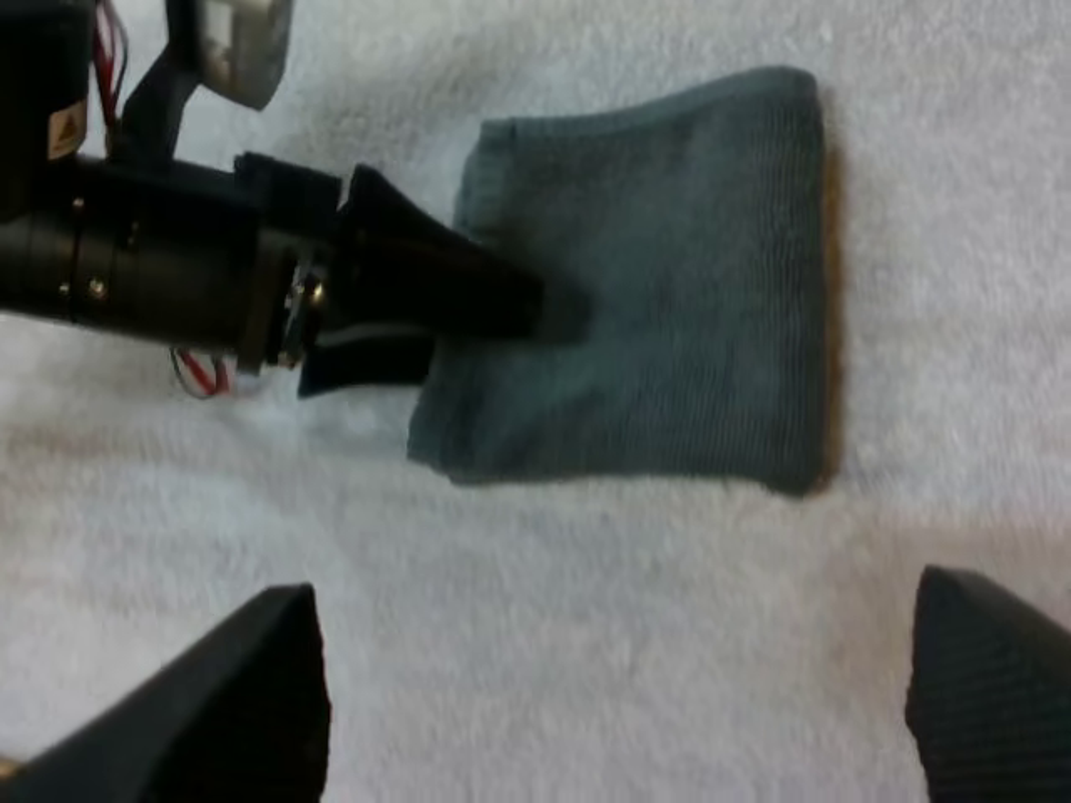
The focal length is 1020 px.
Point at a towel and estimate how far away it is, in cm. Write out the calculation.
Location: (663, 216)
Endpoints: (615, 474), (628, 109)
Span in pixels = sqrt((628 - 615)**2 + (474 - 109)**2) = 365 px
Real span ~ 14.2 cm
Distance from the camera = focal length * real span / span in pixels = 1020 * 14.2 / 365 = 39.7 cm
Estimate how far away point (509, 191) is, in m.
0.41
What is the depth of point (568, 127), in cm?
40.1
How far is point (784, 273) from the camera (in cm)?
35.4
